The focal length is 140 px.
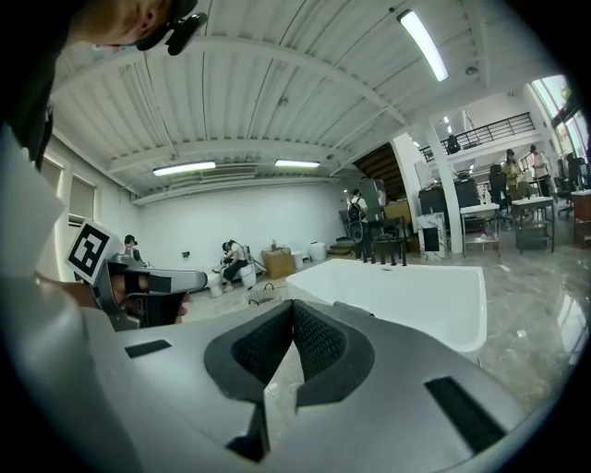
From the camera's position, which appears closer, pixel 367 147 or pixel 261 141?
pixel 261 141

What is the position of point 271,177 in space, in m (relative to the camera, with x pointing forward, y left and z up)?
(3.641, 0.722, 1.574)

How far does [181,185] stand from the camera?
2.597 metres

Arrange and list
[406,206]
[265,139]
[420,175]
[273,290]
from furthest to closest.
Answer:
[420,175] > [406,206] > [265,139] > [273,290]

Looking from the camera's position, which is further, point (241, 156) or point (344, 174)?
point (344, 174)

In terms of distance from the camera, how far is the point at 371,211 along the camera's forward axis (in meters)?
3.615

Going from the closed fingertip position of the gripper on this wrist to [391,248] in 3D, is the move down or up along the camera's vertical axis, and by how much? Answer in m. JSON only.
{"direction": "down", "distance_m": 0.068}

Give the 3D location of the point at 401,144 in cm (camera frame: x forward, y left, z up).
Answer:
(278.3, -274.4, 238.9)

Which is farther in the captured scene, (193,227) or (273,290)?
(193,227)

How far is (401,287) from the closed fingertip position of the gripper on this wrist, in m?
1.269

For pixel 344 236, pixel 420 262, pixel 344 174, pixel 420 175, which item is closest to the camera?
pixel 420 262

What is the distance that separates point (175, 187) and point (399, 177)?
20.023ft

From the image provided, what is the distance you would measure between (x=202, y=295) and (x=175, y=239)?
152.8cm

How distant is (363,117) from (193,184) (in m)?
3.934

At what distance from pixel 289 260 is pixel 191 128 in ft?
10.552

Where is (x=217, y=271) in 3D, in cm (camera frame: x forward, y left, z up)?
(284.9, 180.4, -81.9)

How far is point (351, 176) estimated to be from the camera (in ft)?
16.254

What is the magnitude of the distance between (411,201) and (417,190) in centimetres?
69.9

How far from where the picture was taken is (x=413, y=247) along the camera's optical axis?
8.468ft

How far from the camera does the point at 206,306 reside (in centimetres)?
219.6

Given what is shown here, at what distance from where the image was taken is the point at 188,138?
1678 mm

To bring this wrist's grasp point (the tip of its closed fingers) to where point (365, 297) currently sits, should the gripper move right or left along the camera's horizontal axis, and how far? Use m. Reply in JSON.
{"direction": "right", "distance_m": 0.692}

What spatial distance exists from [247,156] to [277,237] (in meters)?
2.303

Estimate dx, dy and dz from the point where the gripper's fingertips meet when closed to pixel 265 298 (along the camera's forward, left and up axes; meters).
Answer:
(1.489, 0.382, -0.730)

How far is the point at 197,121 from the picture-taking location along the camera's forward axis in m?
1.440

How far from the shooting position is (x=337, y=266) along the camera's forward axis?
1602 mm

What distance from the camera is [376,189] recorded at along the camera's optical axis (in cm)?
338.3
